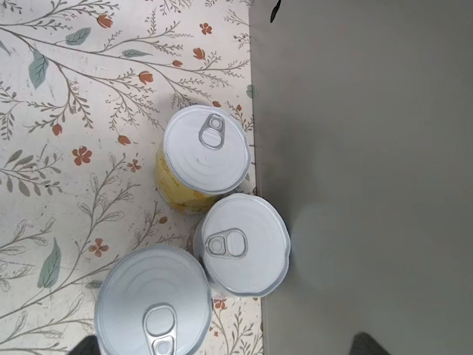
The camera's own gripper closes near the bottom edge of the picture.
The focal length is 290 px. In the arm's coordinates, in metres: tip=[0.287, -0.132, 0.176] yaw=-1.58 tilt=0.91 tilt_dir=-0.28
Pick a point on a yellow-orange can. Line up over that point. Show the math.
Yellow-orange can: pixel (203, 154)
Where the gripper would land: (169, 335)
Error right in the image ≈ 0.020 m
Error up in the image ≈ 0.124 m
Image right, in the arm's axes = (cos(yaw), sin(yaw)) = (cos(-1.58), sin(-1.58)) = (-0.009, -1.000)
Image up, in the arm's axes = (-sin(yaw), cos(yaw)) = (1.000, -0.009)
Move = error right · image right + error up · image up = 0.020 · (-0.009, -1.000) + 0.124 · (1.000, -0.009) = (0.124, -0.021) m
Goal = tip + move = (0.287, -0.132) + (0.124, -0.021) = (0.411, -0.153) m
Length of the move = √(0.124² + (-0.021)²) = 0.126 m
Lined up to begin with (within 0.02 m)? 0.126 ≥ 0.02, so no
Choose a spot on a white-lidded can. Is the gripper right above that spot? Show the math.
White-lidded can: pixel (240, 238)
Where the gripper would land: (169, 335)
Error right in the image ≈ 0.050 m
Error up in the image ≈ 0.062 m
Image right, in the arm's axes = (cos(yaw), sin(yaw)) = (cos(-1.58), sin(-1.58)) = (-0.009, -1.000)
Image up, in the arm's axes = (-sin(yaw), cos(yaw)) = (1.000, -0.009)
Move = error right · image right + error up · image up = 0.050 · (-0.009, -1.000) + 0.062 · (1.000, -0.009) = (0.062, -0.051) m
Goal = tip + move = (0.287, -0.132) + (0.062, -0.051) = (0.349, -0.183) m
Length of the move = √(0.062² + (-0.051)²) = 0.080 m
Lined up (within 0.02 m)? 0.080 ≥ 0.02, so no
